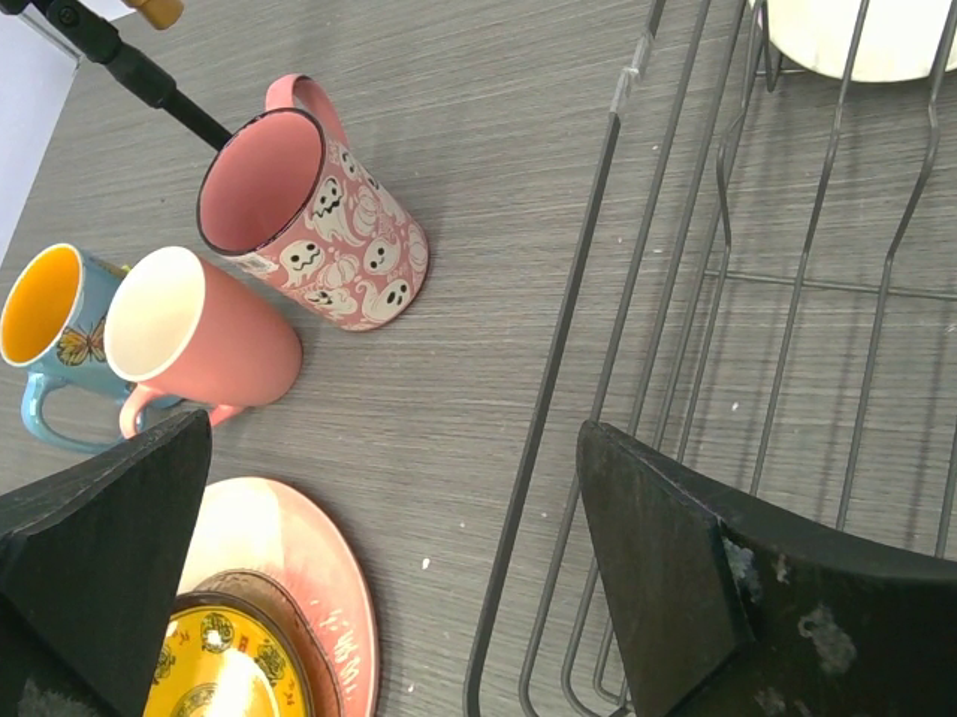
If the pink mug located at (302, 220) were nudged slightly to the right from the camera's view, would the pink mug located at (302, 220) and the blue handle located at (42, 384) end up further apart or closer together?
further apart

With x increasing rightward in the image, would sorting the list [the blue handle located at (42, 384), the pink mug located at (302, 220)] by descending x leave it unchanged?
no

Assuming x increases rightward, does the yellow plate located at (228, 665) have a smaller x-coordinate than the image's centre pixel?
yes

